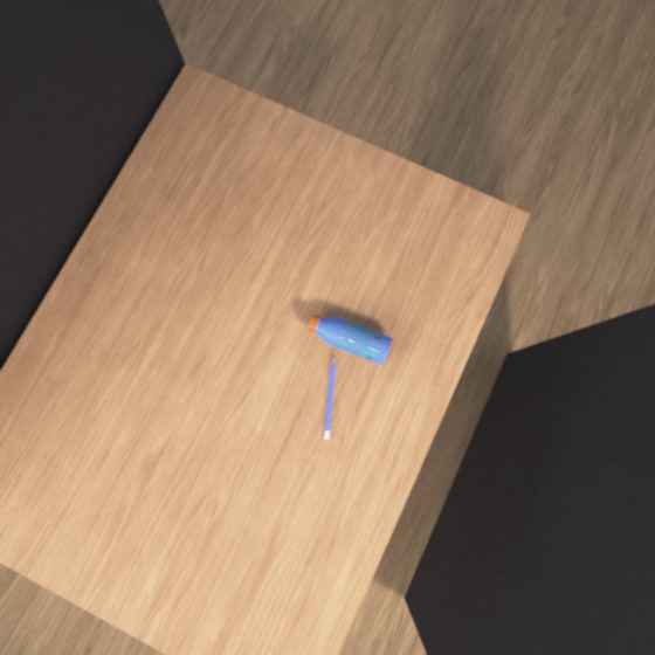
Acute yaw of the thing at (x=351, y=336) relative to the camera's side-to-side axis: 21 deg
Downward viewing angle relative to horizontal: 80 deg
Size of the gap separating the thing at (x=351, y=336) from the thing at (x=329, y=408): 0.014m
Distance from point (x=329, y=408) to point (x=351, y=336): 0.124m
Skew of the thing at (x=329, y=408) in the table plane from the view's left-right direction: 85 deg
